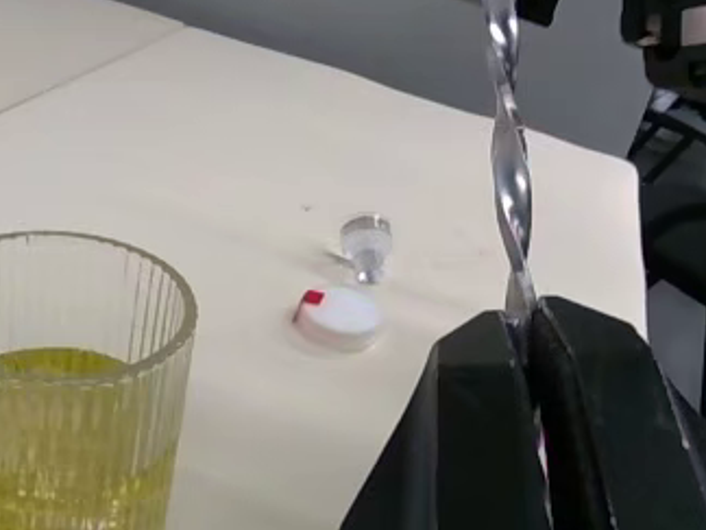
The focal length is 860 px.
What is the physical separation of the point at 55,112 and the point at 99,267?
1.027 feet

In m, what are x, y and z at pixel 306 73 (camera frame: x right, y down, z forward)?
(-0.037, -0.154, 0.703)

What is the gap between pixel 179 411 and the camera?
0.803ft

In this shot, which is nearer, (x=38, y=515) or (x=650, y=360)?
(x=650, y=360)

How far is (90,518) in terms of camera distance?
232mm

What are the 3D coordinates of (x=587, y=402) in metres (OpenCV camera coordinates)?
(0.019, 0.011, 0.069)

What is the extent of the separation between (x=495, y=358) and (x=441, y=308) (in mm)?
367

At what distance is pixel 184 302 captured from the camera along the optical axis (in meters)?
0.244

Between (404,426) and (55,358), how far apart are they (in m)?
0.211

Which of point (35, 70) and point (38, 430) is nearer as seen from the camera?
point (38, 430)

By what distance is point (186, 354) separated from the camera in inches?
9.21

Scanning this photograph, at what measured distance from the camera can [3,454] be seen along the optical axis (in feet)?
0.712

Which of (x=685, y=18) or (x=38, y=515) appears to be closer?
(x=685, y=18)

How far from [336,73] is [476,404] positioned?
66.7cm

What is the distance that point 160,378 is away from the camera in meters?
0.225

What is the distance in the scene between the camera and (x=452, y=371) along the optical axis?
0.243ft

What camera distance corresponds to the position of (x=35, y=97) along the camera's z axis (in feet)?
1.820

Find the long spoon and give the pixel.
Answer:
(500, 103)
